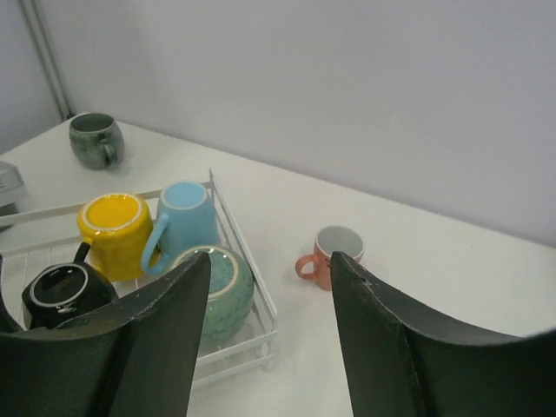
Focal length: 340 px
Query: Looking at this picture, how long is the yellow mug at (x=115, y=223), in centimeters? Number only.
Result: 11.1
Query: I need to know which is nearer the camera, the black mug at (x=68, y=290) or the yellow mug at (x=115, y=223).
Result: black mug
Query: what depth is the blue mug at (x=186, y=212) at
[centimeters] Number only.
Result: 40.5
